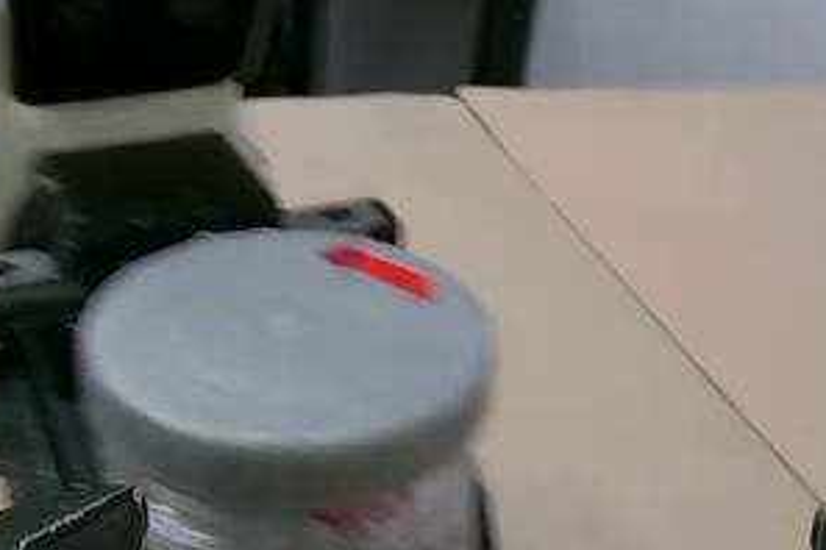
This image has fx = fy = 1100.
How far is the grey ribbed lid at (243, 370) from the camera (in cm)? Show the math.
Physical size ≈ 4.8 cm
Endpoints: (82, 370), (490, 370)
Apparent size = 490 - 82 = 408 px
Depth = focal length * physical size / apparent size = 1100 * 4.8 / 408 = 12.9 cm
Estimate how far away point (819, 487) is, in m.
0.44
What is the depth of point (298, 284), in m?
0.14
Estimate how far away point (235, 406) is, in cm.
12.2
